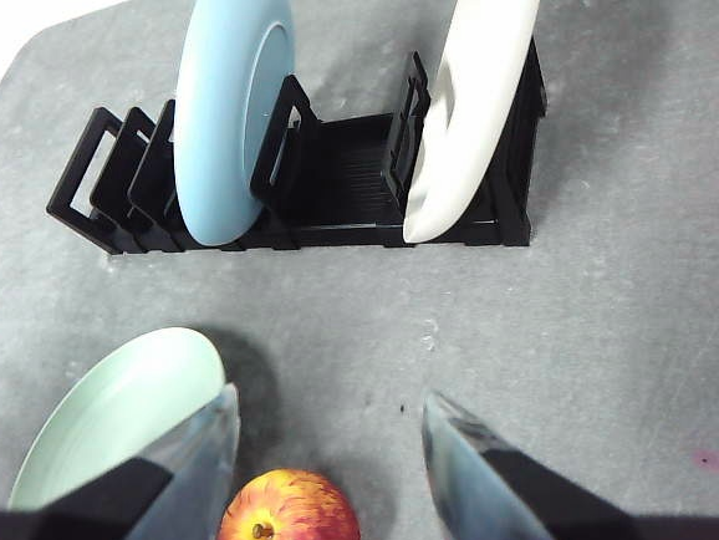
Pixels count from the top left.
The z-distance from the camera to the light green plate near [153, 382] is 45.2 cm.
